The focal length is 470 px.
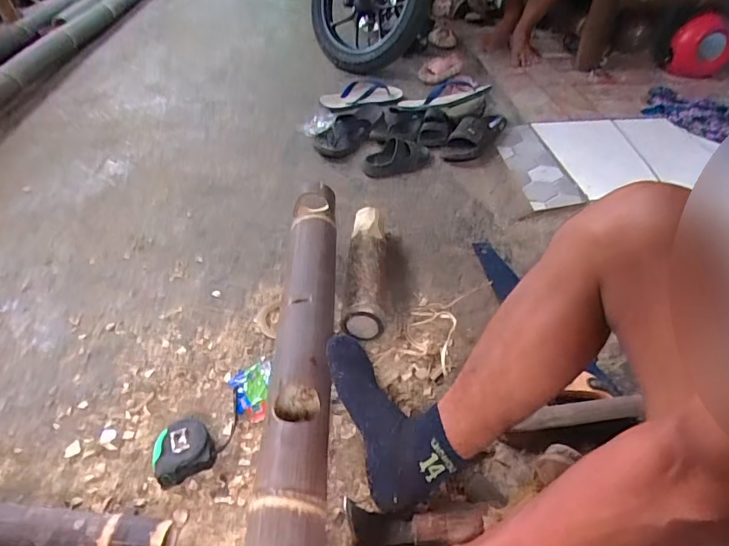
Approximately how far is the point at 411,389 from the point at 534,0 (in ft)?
4.463

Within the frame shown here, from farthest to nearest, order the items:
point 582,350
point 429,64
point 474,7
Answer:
point 474,7, point 429,64, point 582,350

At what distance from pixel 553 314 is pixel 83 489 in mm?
660

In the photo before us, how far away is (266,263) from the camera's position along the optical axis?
107.0cm

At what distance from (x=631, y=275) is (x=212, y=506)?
57.4cm

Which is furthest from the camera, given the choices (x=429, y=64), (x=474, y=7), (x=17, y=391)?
(x=474, y=7)

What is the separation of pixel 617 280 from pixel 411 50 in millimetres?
1548

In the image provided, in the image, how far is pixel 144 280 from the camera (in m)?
1.020

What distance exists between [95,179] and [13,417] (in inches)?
28.79

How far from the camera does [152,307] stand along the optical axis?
0.976m

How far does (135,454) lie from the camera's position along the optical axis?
68.8 cm

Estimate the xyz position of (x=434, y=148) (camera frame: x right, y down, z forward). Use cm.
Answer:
(18.3, -32.7, 122.8)

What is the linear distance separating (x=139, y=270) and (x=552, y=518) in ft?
3.053

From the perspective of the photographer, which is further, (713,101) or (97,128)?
(97,128)

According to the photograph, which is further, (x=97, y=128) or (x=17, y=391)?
(x=97, y=128)

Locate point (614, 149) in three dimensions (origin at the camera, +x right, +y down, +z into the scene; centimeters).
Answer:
(64.5, -32.0, 121.2)

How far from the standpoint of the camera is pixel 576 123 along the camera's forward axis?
1254 mm

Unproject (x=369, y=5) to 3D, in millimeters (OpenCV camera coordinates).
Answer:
(16, -931, 1631)

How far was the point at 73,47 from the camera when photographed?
186.2 centimetres

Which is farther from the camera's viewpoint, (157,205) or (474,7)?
(474,7)

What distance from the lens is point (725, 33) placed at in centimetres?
139.7

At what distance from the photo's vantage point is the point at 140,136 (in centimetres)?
149.0

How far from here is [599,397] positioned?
2.278 ft
